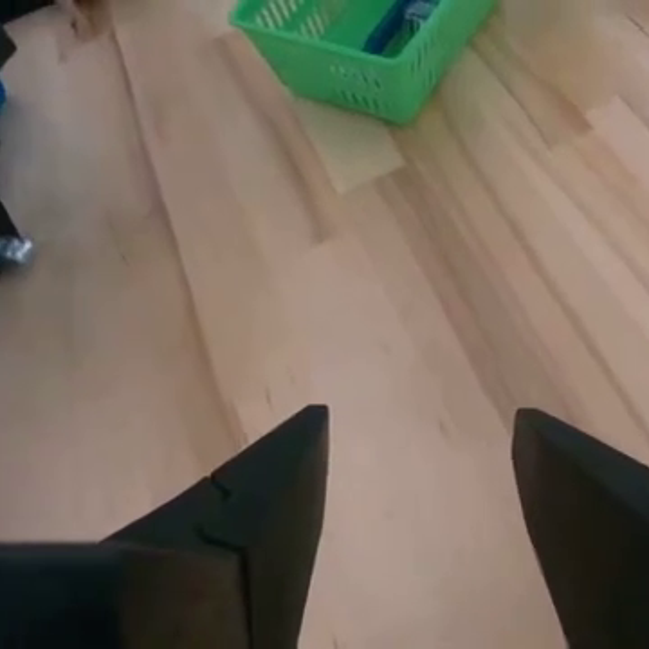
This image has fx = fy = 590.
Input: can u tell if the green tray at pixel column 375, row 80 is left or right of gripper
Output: Relative to the end effector, the green tray at pixel column 375, row 80 falls on the left.
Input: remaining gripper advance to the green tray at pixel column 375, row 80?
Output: Counting only the direction the gripper points, the green tray at pixel column 375, row 80 is ahead of the jaw tips by 228 mm.
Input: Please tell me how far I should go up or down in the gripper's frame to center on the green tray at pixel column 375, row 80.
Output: The up/down offset of the green tray at pixel column 375, row 80 from the tool axis, in the gripper's own frame, is 69 mm up.
